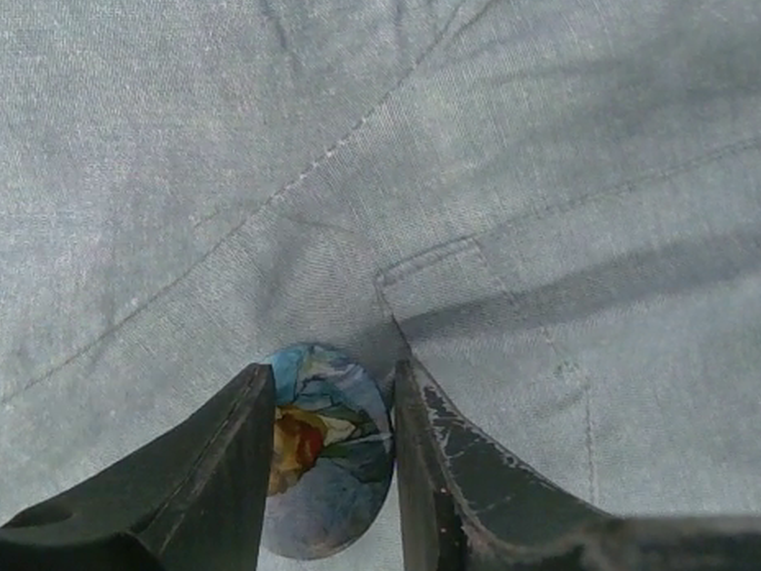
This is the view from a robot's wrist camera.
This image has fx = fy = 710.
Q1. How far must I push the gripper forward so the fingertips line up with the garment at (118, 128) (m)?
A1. 0.019 meters.

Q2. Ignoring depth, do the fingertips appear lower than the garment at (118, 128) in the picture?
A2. Yep.

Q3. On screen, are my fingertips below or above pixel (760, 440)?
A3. Above.

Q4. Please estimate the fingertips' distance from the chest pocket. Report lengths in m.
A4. 0.056 meters.

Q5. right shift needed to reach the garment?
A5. Nope.

